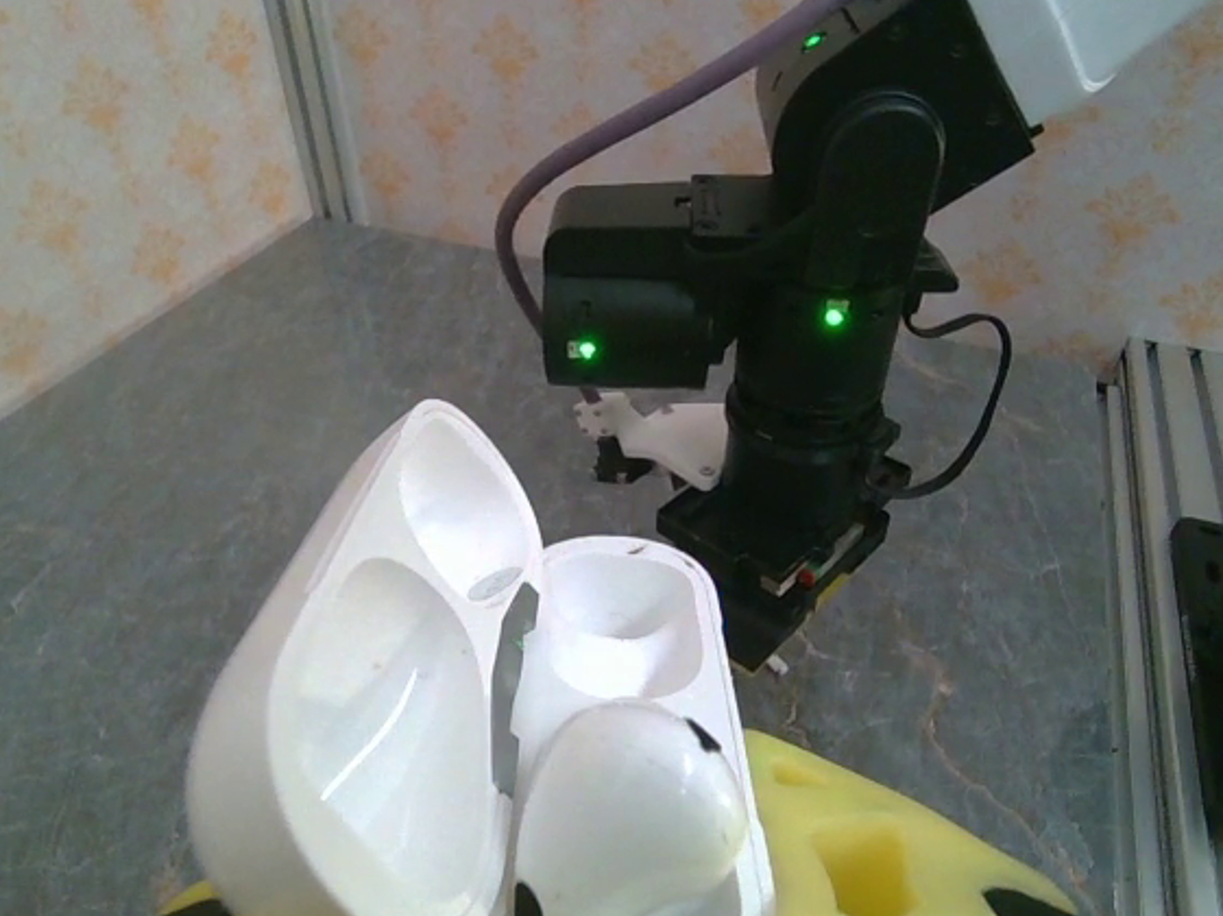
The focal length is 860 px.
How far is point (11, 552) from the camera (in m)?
0.49
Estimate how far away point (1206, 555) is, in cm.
47.7
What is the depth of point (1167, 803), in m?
0.38
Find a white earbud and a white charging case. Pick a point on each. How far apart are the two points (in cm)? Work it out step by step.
White earbud: pixel (633, 823), depth ≈ 5.6 cm
White charging case: pixel (384, 707), depth ≈ 5.9 cm
Difference across the image ≈ 1.8 cm
Depth difference = 5.9 − 5.6 = 0.3 cm
Distance = √(difference across the image² + depth difference²) = √(1.8² + 0.3²) = 1.8 cm
